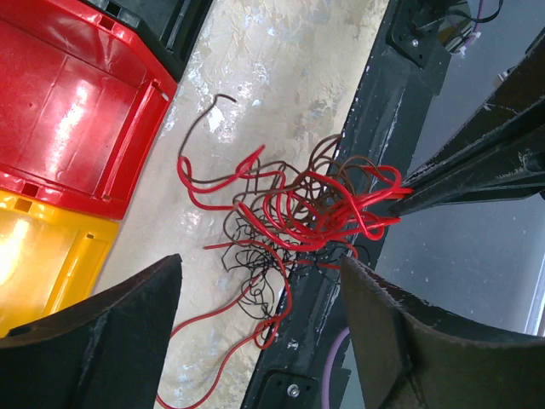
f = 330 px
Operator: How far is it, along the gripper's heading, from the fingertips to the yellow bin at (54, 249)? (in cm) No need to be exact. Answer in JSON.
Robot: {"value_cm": 7}
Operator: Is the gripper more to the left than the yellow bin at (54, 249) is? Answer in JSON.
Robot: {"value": false}
